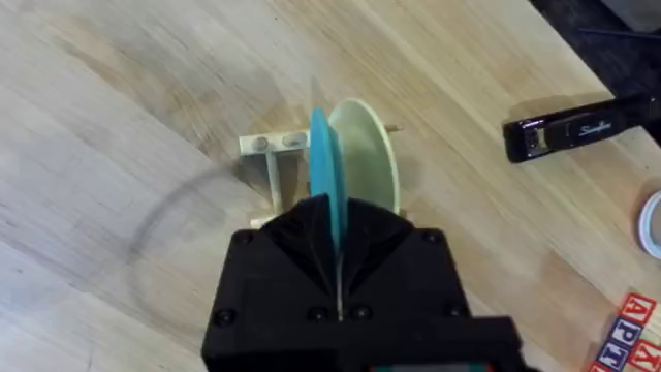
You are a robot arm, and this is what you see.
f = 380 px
Which is closer to where the photo was taken from, the dish rack at pixel x=270, y=152 or the cream plate at pixel x=370, y=165?
Weighing the dish rack at pixel x=270, y=152 against the cream plate at pixel x=370, y=165 for camera distance, the nearer is the cream plate.
How far is the black stapler at pixel x=568, y=127 from where the picture was taken?
Judging by eye, the black stapler at pixel x=568, y=127 is 33.1 cm from the camera.
Which is closer to the camera if you compare the surface at x=526, y=44 and the surface at x=136, y=246?
Of the two, the surface at x=526, y=44 and the surface at x=136, y=246, the one nearest the camera is the surface at x=136, y=246.
Depth reading at the surface at x=170, y=321?
From the lens, the surface at x=170, y=321 is about 30.6 cm away.
How far back from the lens is the surface at x=59, y=253?
Looking through the camera, the surface at x=59, y=253 is about 28.3 cm away.
From the camera's point of view, is the surface at x=415, y=105 or the surface at x=101, y=304 farther away?
From the camera's viewpoint, the farther of the surface at x=101, y=304 and the surface at x=415, y=105 is the surface at x=415, y=105.
Tell me the distance between the cream plate at pixel x=370, y=165 and the dish rack at pixel x=270, y=152.
The Euclidean distance from the cream plate at pixel x=370, y=165 to the dish rack at pixel x=270, y=152 measures 10.0 cm.
Work out how far the surface at x=103, y=160 is from the camera's viewpoint.
The estimated depth of the surface at x=103, y=160 from the camera is 28.8 cm.
